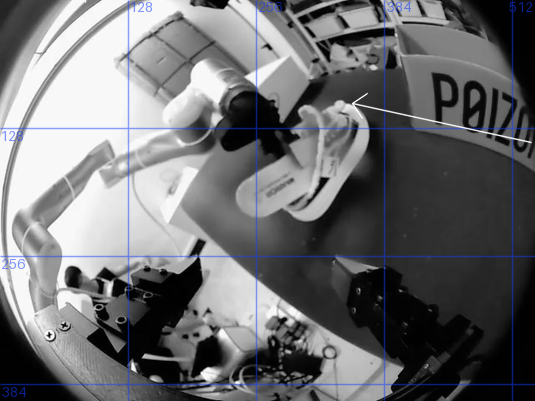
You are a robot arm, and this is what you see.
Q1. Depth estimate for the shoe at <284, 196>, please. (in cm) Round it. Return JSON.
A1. {"answer_cm": 25}

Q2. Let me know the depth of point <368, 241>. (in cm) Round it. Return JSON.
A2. {"answer_cm": 22}

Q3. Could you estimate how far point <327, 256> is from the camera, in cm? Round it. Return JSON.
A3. {"answer_cm": 25}

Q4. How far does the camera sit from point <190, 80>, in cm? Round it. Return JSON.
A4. {"answer_cm": 117}

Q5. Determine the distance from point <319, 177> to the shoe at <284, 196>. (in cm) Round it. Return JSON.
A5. {"answer_cm": 6}

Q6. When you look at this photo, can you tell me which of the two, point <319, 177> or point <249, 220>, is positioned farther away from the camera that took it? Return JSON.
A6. {"answer": "point <249, 220>"}

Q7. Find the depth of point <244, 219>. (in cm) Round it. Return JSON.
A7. {"answer_cm": 41}

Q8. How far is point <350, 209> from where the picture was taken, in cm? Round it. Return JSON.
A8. {"answer_cm": 26}

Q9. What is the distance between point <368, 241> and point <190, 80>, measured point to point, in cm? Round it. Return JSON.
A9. {"answer_cm": 165}

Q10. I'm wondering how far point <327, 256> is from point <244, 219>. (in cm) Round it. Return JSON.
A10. {"answer_cm": 22}

